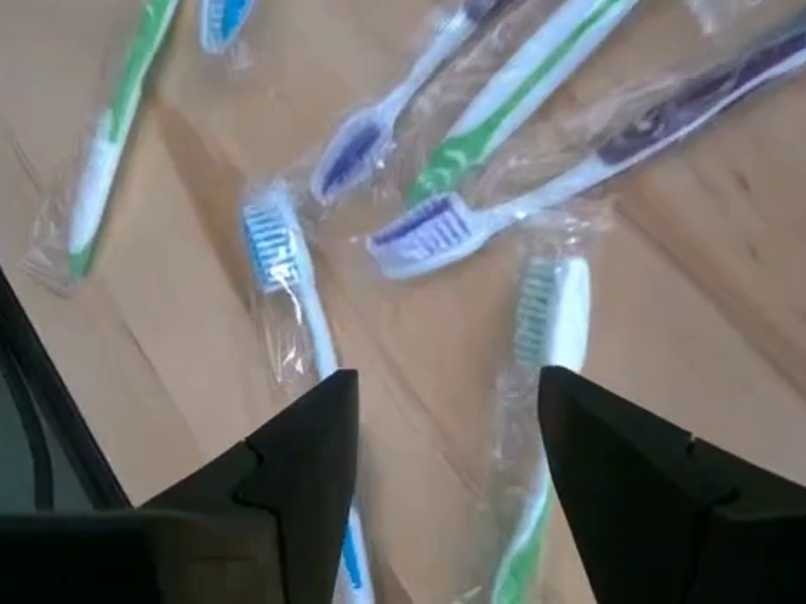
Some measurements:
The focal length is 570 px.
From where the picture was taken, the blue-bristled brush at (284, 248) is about 18 centimetres away.
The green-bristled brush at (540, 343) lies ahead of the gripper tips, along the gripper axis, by 4 centimetres.
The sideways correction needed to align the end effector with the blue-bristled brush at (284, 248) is 5 centimetres to the left.
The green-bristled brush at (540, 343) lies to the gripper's right.
